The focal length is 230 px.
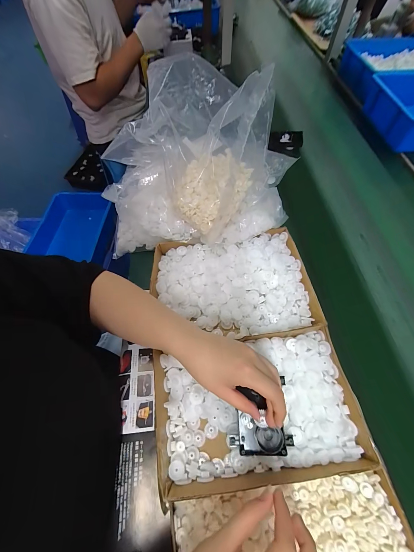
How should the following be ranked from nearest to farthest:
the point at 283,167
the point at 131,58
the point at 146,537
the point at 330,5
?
the point at 146,537
the point at 283,167
the point at 131,58
the point at 330,5

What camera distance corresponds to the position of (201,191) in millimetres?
424

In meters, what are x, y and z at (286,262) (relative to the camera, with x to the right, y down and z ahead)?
(0.143, -0.024, 0.423)

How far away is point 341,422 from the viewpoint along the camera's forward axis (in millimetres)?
310

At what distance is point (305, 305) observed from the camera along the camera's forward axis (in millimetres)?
395

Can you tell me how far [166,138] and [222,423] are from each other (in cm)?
44.8

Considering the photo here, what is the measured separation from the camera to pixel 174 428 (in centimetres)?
33.5

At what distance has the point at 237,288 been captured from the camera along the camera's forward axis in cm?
41.5

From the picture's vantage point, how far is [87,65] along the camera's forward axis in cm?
62.3

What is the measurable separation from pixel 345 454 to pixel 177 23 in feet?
3.637

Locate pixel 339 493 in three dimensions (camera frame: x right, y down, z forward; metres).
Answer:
(0.159, 0.261, 0.281)

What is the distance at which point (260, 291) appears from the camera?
0.419 meters

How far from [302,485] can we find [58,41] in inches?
39.09

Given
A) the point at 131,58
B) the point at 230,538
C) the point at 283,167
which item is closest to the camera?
the point at 230,538

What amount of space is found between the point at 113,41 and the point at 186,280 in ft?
2.380

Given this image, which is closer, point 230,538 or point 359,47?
point 230,538

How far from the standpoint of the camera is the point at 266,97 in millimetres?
377

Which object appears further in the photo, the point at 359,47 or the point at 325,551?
the point at 359,47

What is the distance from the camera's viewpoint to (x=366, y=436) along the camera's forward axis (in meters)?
0.295

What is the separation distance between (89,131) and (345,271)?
103.0 cm

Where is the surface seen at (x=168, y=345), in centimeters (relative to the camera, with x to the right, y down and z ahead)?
(-5.1, 9.1, 30.6)

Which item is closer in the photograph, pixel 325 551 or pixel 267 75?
pixel 325 551

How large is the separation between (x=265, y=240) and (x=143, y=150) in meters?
0.276
